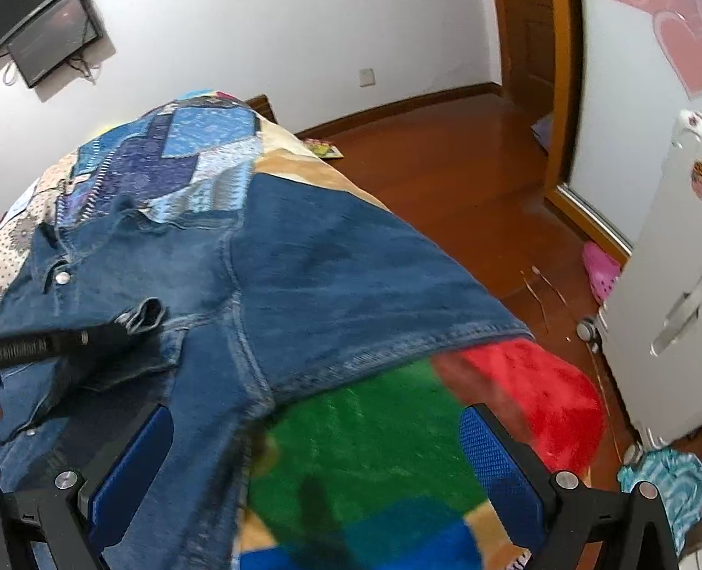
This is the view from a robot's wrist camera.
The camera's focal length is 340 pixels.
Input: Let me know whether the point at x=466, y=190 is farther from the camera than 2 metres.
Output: no
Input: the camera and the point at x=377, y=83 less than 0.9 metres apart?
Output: no
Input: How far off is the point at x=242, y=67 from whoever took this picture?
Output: 1.3 metres.
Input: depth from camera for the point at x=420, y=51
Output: Looks like 1.5 metres.
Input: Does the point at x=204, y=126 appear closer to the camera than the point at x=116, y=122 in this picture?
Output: yes
